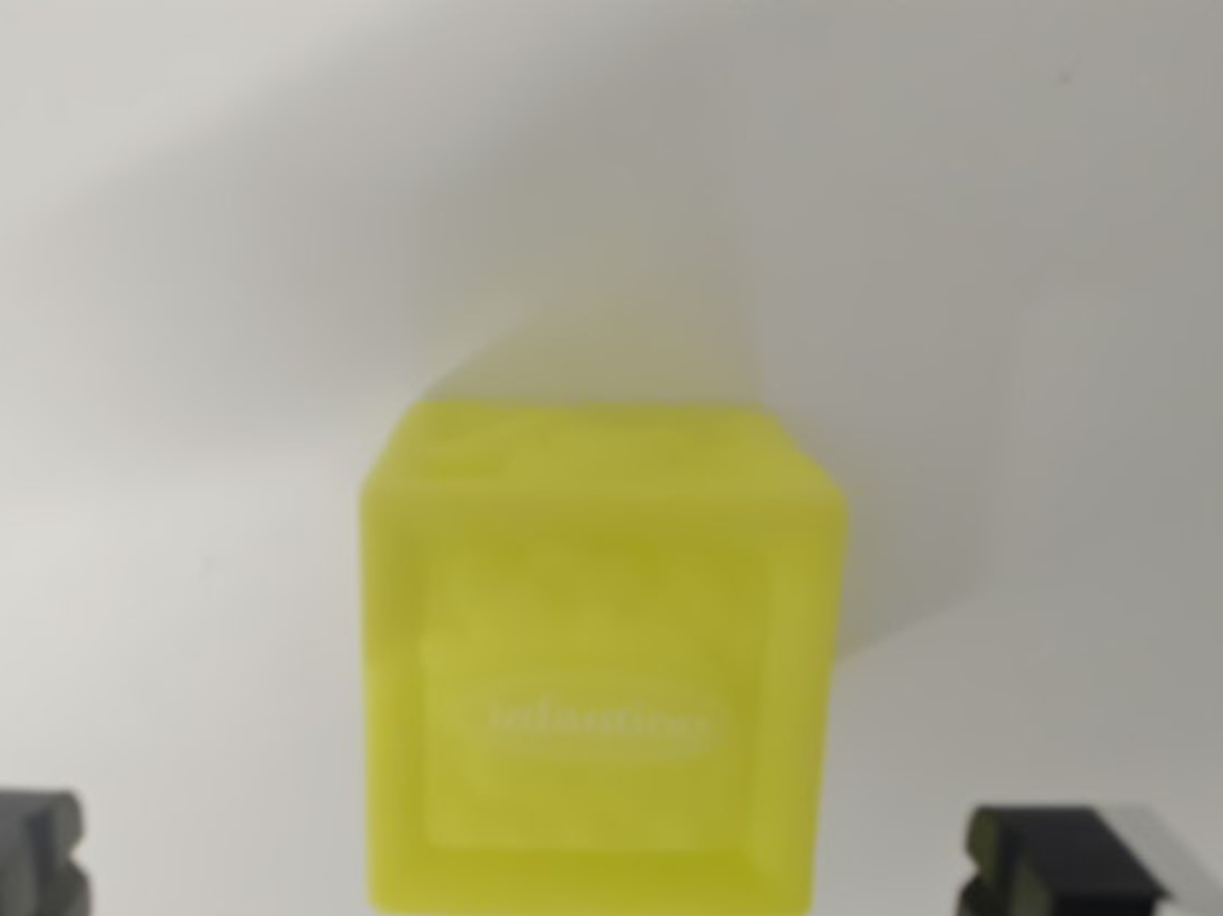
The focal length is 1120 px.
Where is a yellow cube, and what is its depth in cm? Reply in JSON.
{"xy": [601, 583], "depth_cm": 12.2}
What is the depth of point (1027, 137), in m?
0.158
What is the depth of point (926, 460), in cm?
17.2
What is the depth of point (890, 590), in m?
0.178
